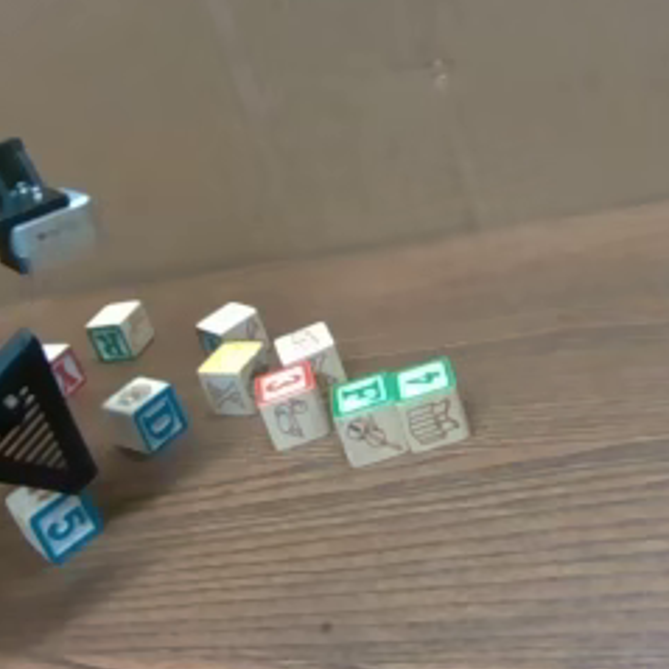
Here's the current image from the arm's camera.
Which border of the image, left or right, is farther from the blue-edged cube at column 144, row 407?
right
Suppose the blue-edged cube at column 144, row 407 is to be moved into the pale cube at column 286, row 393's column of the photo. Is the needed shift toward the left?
no
